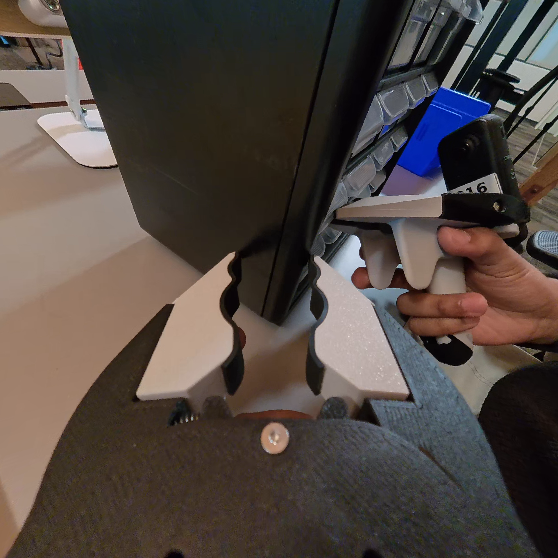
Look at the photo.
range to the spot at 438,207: 14.4 cm.
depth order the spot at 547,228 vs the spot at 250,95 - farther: The spot at 547,228.
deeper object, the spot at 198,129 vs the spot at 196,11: The spot at 198,129.
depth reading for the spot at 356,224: 16.7 cm.
